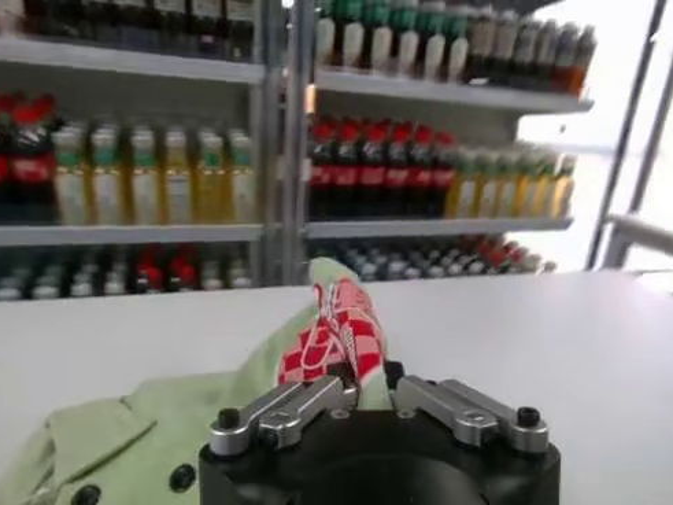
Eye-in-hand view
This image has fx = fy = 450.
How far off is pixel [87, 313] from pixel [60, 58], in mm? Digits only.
651

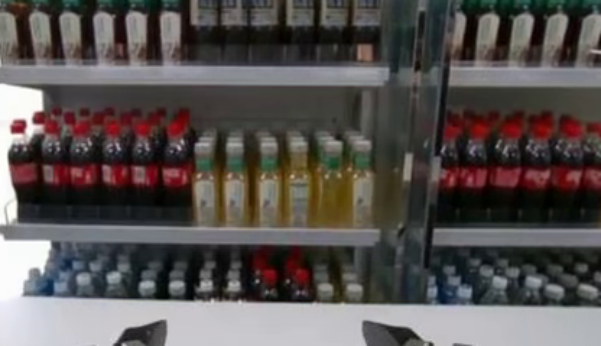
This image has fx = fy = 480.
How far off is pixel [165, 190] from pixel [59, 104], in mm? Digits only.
531

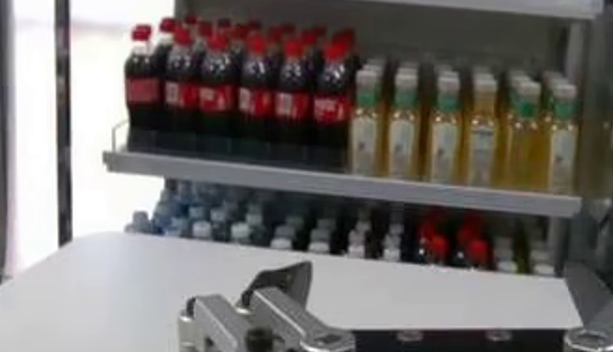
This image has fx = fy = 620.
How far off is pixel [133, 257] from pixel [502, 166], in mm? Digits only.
728

